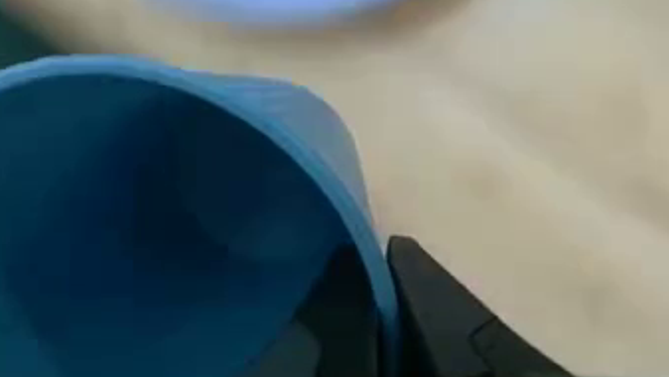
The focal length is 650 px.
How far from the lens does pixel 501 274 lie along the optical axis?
281 millimetres

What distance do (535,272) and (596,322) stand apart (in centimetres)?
3.1

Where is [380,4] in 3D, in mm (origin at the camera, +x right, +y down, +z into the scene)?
(20, -82, 287)

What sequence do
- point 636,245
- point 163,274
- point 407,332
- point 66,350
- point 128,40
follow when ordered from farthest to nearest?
point 128,40
point 636,245
point 163,274
point 66,350
point 407,332

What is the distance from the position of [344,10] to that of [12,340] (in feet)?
0.700

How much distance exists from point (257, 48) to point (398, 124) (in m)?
0.076

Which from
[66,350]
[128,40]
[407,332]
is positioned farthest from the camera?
[128,40]

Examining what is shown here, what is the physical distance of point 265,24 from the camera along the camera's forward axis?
29.9cm

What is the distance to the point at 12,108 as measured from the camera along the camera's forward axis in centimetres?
10.3

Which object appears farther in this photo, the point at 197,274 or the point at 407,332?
the point at 197,274

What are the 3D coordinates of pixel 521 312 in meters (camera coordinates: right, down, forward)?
(0.079, 0.052, 0.280)

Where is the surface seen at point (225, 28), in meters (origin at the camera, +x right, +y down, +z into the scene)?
(-0.053, -0.077, 0.303)

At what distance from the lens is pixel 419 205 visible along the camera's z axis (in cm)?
28.7

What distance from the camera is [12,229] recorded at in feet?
0.403

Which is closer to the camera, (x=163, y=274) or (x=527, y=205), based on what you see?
(x=163, y=274)

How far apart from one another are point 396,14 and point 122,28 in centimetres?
13.7

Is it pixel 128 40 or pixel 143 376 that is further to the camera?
pixel 128 40

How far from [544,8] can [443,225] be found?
101 mm

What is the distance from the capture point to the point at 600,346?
0.899 feet

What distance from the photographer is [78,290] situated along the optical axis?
138mm

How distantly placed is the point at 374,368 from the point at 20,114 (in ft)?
0.257

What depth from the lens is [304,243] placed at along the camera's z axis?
7.50 inches

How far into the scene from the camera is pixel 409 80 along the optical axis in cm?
28.6
